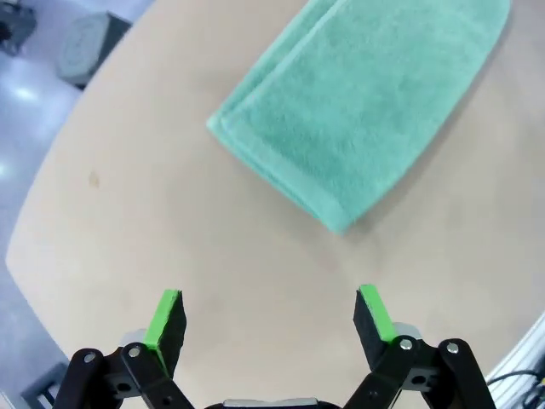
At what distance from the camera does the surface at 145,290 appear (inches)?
I'd say 12.4 inches.

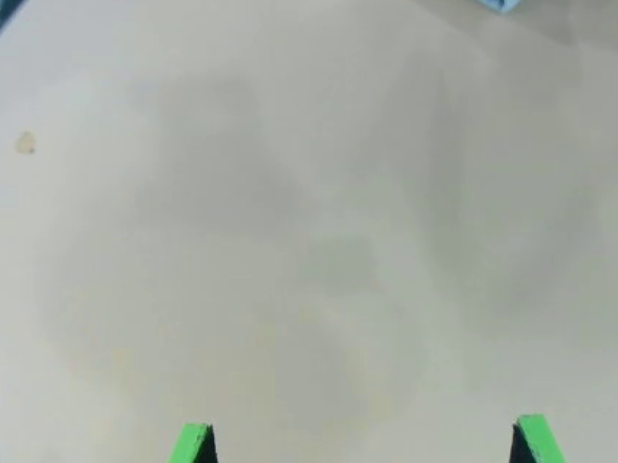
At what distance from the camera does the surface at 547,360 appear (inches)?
I'd say 12.0 inches.

